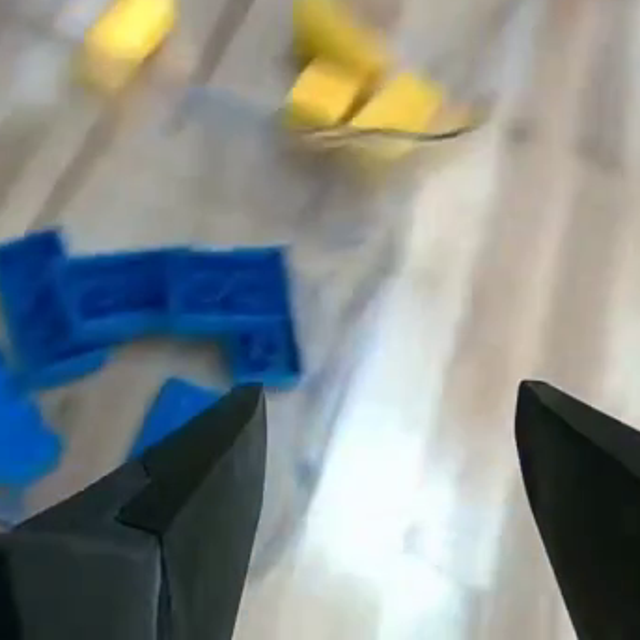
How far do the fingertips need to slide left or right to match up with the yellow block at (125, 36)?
Left: 11.5 cm.

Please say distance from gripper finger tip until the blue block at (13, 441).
19.3 cm.

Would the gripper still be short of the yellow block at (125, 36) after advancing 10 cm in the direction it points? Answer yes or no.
Yes.

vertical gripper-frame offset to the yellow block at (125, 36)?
Up: 7.7 cm.

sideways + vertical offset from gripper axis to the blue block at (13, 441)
Left: 13.7 cm; down: 7.9 cm.

